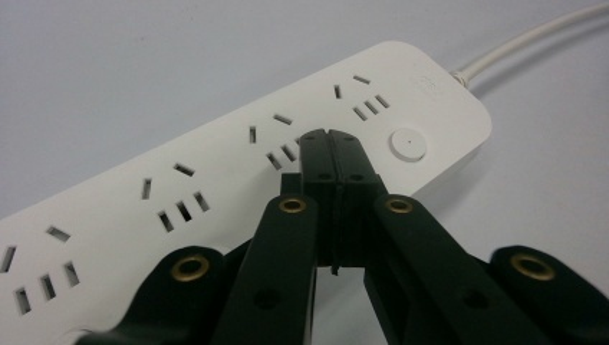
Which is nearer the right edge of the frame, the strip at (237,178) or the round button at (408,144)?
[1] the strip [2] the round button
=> 2
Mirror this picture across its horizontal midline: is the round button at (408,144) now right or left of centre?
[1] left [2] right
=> 2
